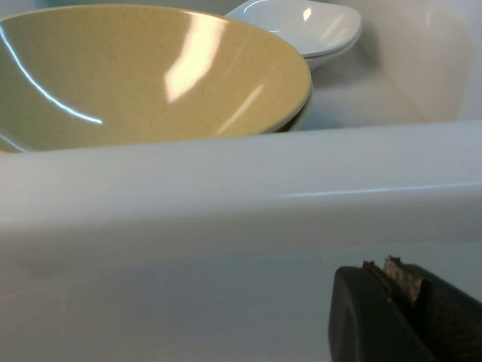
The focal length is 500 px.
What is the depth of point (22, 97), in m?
0.327
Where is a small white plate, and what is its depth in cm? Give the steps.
Pixel: (318, 25)
Edges: (226, 15), (358, 37)
Apparent size = √((358 - 226)² + (37 - 15)²) = 134 px
Actual size ≈ 13.0 cm
Depth = focal length × actual size / apparent size = 500 × 13.0 / 134 = 48.5 cm
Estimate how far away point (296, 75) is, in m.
0.289
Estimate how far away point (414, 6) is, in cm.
41.9
